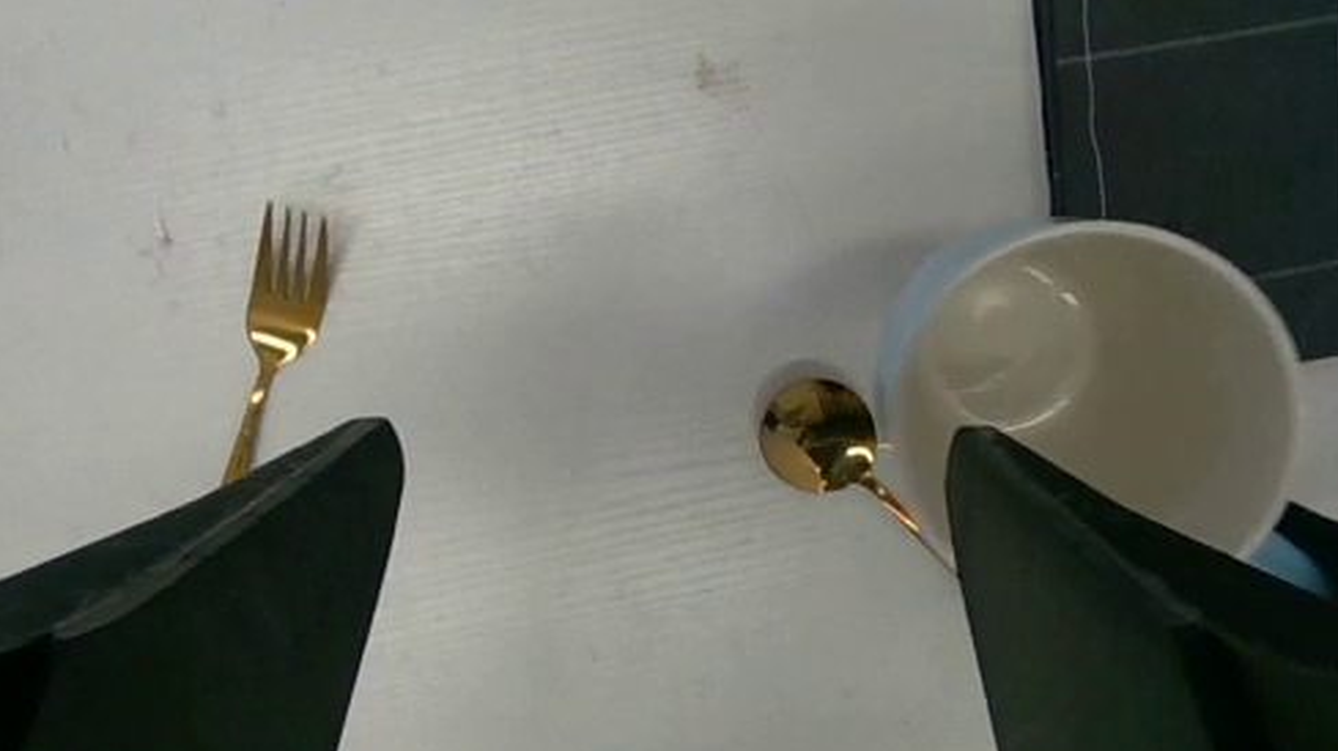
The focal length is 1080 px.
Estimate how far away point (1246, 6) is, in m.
0.378
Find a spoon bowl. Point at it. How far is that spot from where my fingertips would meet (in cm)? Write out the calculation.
Where the fingertips would meet: at (673, 443), depth ≈ 14.9 cm
Spoon bowl: at (812, 434), depth ≈ 36.8 cm
Ahead = object depth - fingertip depth = 36.8 - 14.9 = 21.9 cm
Right of the fingertips ≈ 4.0 cm
Down from the fingertips ≈ 2.2 cm
Distance = sqrt(ahead^2 + right^2 + down^2) = sqrt(21.9^2 + 4.0^2 + 2.2^2) = 22.4 cm
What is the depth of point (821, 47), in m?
0.368
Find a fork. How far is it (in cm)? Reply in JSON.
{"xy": [286, 291], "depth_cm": 35.6}
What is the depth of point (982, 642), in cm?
13.5
